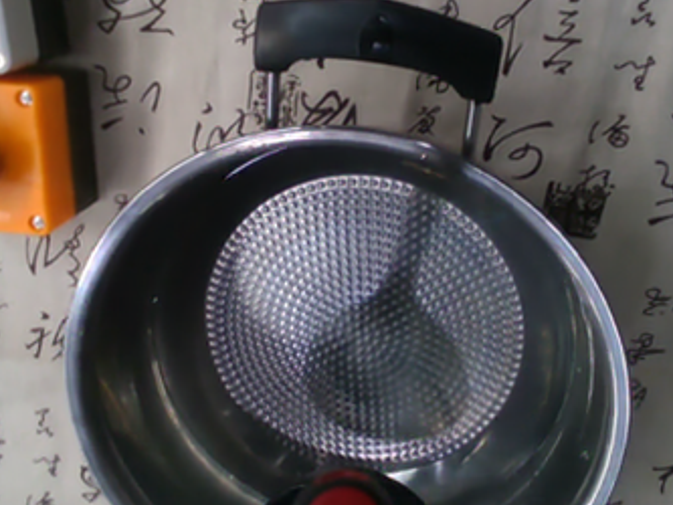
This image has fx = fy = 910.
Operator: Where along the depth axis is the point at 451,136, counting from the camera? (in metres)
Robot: 0.50 m
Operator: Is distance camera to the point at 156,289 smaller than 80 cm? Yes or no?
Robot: Yes
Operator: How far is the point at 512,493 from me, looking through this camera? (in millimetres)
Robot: 513 mm
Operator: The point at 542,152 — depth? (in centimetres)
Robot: 49 cm
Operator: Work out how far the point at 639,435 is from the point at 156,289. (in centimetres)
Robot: 29 cm
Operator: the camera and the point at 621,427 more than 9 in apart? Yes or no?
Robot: Yes
